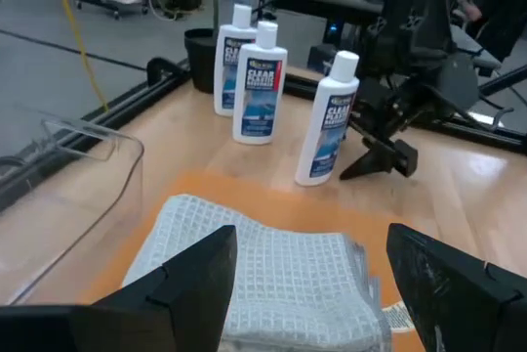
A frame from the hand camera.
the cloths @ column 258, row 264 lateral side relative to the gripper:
left
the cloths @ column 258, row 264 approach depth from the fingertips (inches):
4.5
